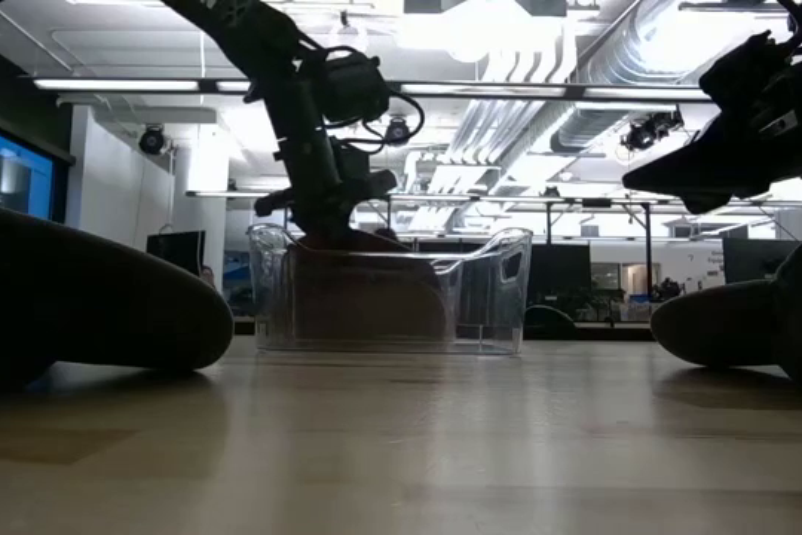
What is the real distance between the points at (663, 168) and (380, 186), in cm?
24.8
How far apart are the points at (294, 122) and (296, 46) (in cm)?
7.6
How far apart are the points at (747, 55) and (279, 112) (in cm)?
40.4
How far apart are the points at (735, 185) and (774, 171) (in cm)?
3.3
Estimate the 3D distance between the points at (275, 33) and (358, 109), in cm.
11.6
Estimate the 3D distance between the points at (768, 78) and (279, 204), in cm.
47.2
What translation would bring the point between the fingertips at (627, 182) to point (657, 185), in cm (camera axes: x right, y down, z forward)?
1.6, 0.5, -1.4
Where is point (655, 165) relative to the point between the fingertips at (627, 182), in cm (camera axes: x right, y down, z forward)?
1.6, -1.1, -1.3
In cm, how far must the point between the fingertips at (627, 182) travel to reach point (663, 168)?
2.7
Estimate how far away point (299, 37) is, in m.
0.502
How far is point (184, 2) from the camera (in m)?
0.485
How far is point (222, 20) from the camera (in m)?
0.489
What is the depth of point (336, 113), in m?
0.552
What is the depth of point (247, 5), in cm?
49.2
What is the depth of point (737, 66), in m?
0.371
